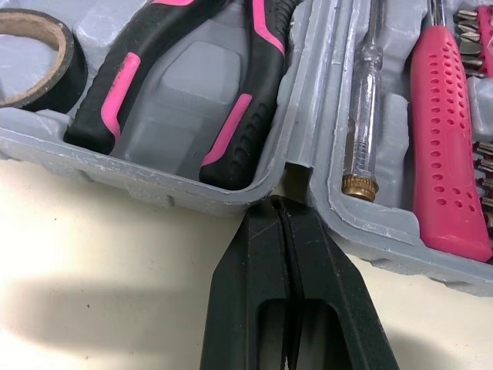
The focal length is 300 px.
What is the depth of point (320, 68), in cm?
10.1
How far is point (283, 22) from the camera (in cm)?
11.5
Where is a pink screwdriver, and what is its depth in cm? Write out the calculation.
Pixel: (450, 147)
Endpoints: (412, 137), (471, 128)
Apparent size = √((471 − 412)² + (137 − 128)²) = 60 px
Actual size ≈ 2.1 cm
Depth = focal length × actual size / apparent size = 300 × 2.1 / 60 = 10.5 cm
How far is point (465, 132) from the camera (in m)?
0.106
